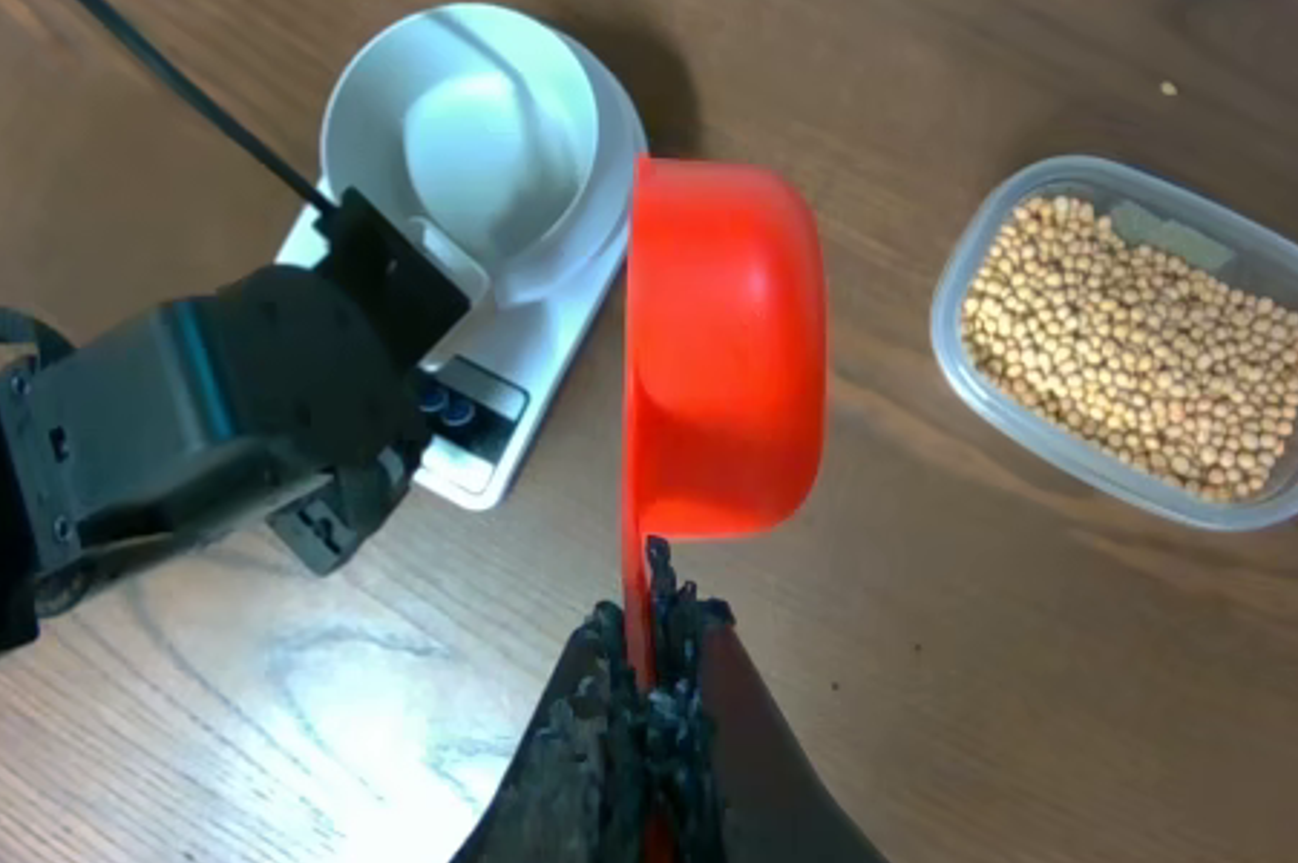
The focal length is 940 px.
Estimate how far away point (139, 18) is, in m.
0.512
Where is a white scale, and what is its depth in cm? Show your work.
Pixel: (482, 133)
Endpoints: (324, 176), (594, 311)
Apparent size = sqrt((594 - 324)^2 + (311 - 176)^2) = 302 px
True size: about 13.4 cm
Depth = focal length * true size / apparent size = 940 * 13.4 / 302 = 41.7 cm
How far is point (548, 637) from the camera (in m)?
0.441
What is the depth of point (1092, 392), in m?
0.380
